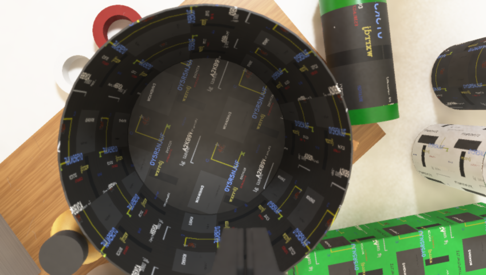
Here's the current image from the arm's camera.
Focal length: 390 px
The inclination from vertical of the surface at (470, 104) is 0°.
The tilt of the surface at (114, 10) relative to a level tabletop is 0°.
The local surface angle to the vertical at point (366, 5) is 89°.
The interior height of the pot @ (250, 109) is 16.1 cm.
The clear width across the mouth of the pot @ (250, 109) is 19.3 cm.
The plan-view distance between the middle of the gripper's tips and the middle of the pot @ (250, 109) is 2.4 cm.
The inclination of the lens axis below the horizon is 83°.
